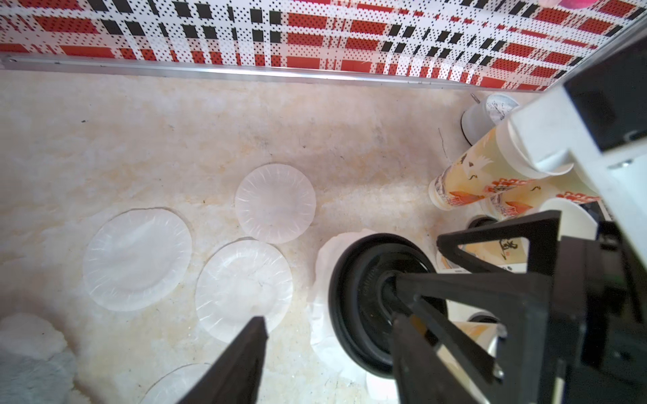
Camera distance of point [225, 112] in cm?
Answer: about 38.3 centimeters
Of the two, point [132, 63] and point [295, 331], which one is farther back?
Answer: point [132, 63]
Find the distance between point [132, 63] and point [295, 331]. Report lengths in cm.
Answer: about 48.8 centimeters
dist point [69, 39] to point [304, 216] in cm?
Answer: about 45.8 centimeters
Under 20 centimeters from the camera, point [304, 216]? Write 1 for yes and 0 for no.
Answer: 0
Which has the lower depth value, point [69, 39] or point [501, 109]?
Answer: point [69, 39]
